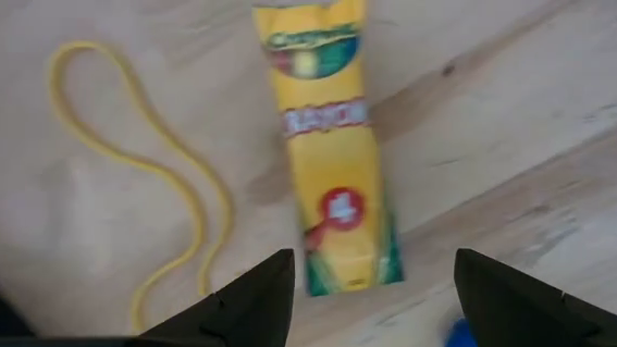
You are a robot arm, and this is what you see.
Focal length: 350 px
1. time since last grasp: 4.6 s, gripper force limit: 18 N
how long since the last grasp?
It's been 4.6 s since the last grasp.
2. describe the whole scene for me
A narrow, mostly yellow printed packet lies on a pale, streaky surface, with a looped yellow cord to its left. Two dark gripper fingers reach in from the bottom edge, and part of something bright blue shows near the right one. The image is fairly blurry.
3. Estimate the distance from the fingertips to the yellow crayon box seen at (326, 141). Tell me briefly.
Approximately 3.9 centimeters.
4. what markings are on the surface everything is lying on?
It's pale with brownish diagonal streaks and a few dark spots, like wood grain.
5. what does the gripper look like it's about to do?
Probably pick up the yellow packet.
